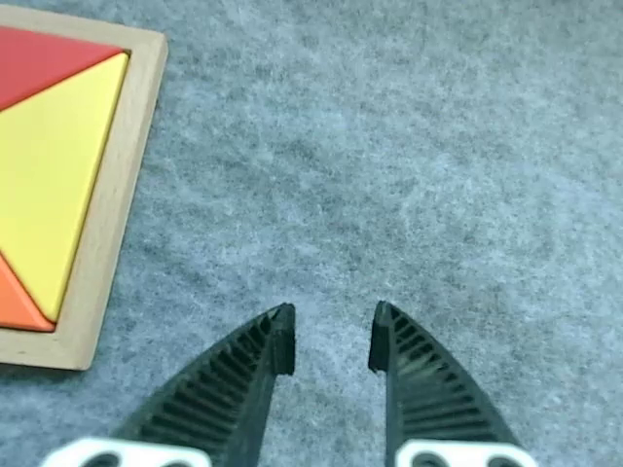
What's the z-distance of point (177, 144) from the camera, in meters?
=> Around 0.163 meters
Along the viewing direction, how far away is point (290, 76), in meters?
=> Around 0.179 meters
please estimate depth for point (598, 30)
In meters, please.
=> Around 0.216 meters
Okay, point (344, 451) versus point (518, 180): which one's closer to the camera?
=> Point (344, 451)
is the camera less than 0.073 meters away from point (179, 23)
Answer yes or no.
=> No
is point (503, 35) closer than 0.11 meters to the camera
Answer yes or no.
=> No
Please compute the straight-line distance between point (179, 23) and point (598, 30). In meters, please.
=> Around 0.198 meters
